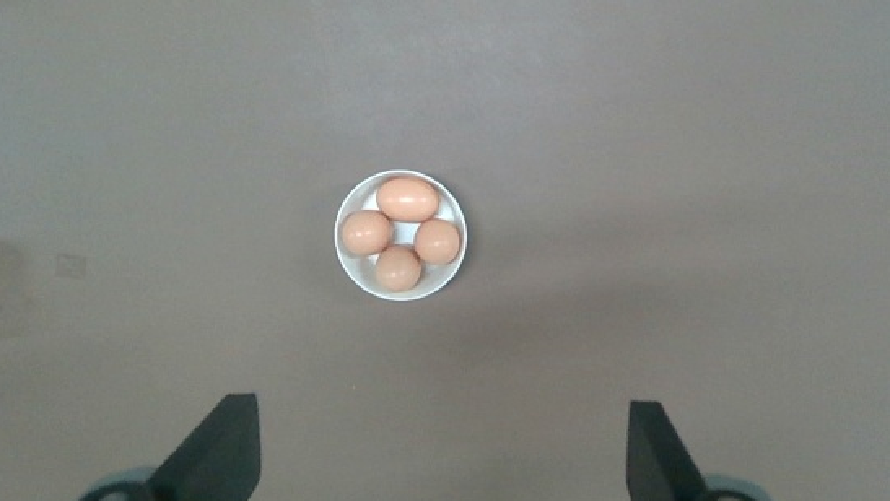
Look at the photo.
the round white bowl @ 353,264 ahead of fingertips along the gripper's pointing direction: 0.412 meters.
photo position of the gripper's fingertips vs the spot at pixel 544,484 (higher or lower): Higher.
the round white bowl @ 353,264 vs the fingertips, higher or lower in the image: Higher.
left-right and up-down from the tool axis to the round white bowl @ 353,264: Left by 0.111 meters; down by 0.061 meters.
